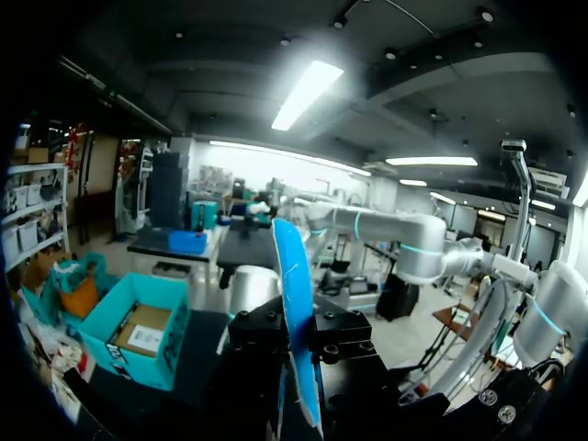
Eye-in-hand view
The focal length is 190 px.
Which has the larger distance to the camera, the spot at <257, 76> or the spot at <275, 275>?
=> The spot at <257, 76>.
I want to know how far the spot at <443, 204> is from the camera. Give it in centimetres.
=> 668cm.
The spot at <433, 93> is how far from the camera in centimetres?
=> 194cm.
